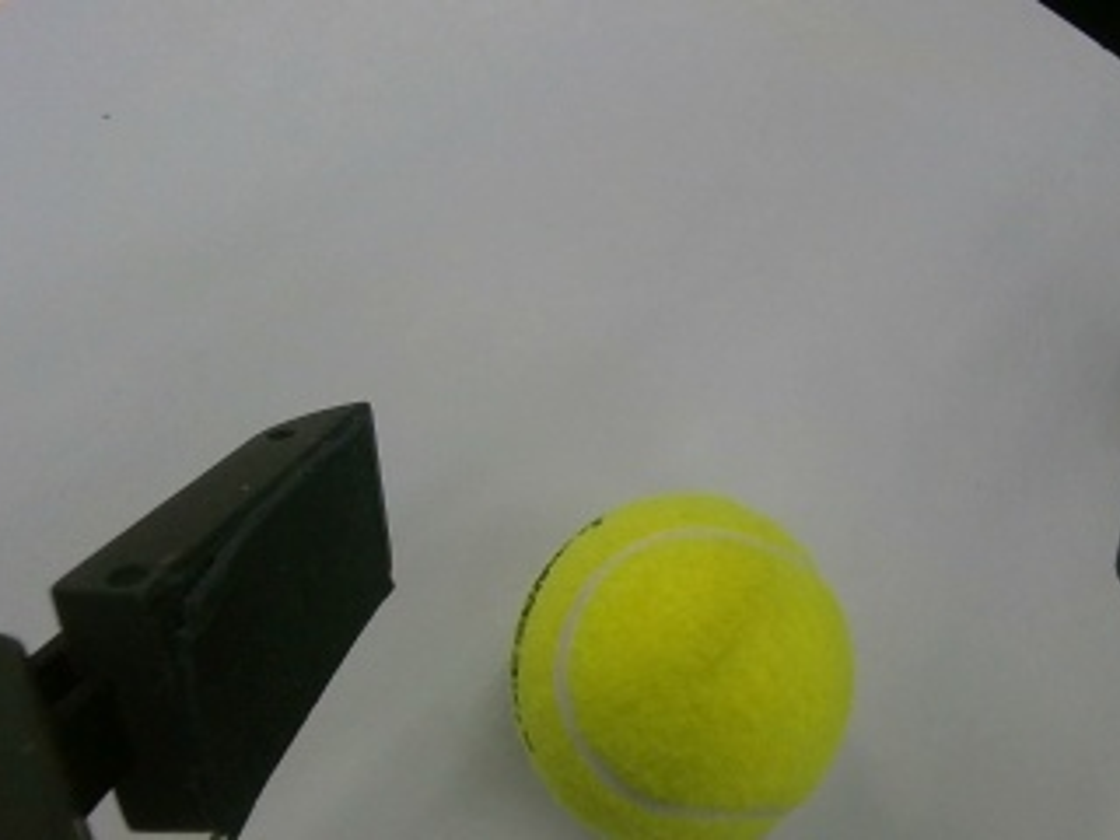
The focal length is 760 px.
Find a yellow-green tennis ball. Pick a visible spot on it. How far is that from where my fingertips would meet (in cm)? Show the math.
Where the fingertips would meet: at (740, 433), depth ≈ 11.2 cm
Yellow-green tennis ball: at (684, 649), depth ≈ 12.2 cm
Forward = object depth − fingertip depth = 12.2 − 11.2 = 1.0 cm
Right of the fingertips ≈ -0.8 cm
Down from the fingertips ≈ 3.5 cm
Total distance = √(forward² + right² + down²) = √(1.0² + (-0.8)² + 3.5²) = 3.7 cm
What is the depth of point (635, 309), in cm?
23.0
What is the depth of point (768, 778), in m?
0.12
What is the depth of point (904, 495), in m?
0.23
